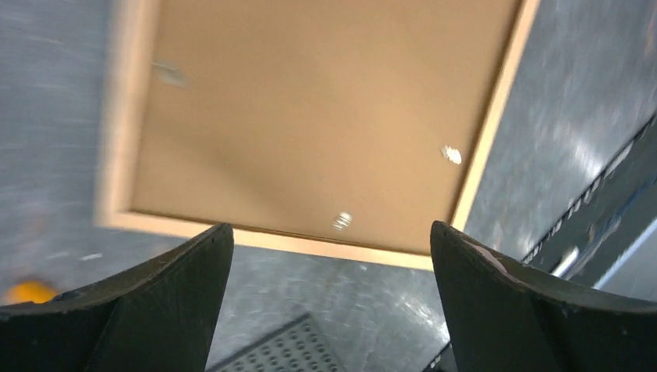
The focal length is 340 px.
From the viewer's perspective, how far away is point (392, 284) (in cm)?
37.6

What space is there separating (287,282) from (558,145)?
33.7 cm

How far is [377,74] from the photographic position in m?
0.305

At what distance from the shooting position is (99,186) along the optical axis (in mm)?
288

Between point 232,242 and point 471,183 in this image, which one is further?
point 471,183

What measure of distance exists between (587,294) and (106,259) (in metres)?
0.347

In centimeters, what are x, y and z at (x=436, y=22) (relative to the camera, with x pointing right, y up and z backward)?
(9.8, 14.9, -30.5)

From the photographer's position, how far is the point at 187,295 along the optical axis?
10.3cm

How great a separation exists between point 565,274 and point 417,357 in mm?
219

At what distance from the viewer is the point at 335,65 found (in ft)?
0.968

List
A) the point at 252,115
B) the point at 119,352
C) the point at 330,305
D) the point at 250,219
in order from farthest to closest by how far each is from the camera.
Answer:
the point at 330,305 > the point at 250,219 > the point at 252,115 > the point at 119,352

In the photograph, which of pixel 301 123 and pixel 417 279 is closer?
pixel 301 123

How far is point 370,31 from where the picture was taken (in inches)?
11.57

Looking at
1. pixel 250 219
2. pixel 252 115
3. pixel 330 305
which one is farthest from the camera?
pixel 330 305

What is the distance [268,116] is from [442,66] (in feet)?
0.559

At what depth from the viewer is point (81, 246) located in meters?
0.297

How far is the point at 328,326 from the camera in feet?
1.219

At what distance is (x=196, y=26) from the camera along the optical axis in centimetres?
26.4

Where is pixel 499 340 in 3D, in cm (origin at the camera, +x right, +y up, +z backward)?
(4.4, -4.0, -8.6)

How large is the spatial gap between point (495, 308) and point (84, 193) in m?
0.320

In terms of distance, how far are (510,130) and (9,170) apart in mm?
460

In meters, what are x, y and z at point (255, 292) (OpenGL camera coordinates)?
(-0.073, -0.108, -0.343)

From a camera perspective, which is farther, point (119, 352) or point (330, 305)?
point (330, 305)
